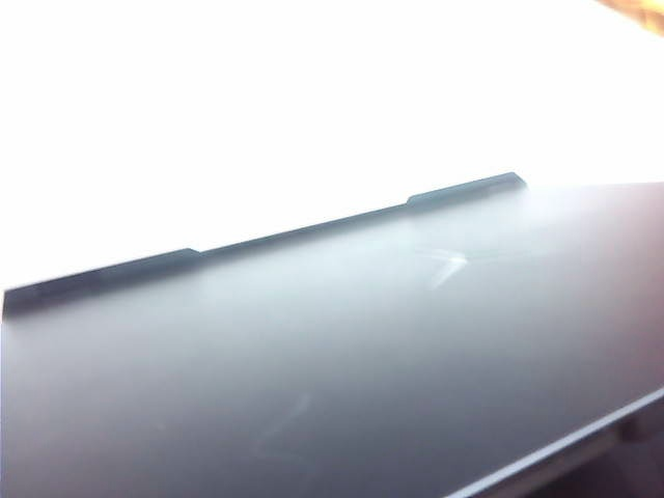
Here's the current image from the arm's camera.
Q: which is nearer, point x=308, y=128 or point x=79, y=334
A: Point x=79, y=334 sits closer.
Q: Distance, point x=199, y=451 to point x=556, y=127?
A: Estimated: 41.3 centimeters.
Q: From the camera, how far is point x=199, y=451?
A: It's about 23.3 centimeters away.
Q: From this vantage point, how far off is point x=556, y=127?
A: Looks like 45.1 centimeters.
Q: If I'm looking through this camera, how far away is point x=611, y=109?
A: 48.3 centimeters from the camera.
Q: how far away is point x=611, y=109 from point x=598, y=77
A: Approximately 4.8 centimeters.
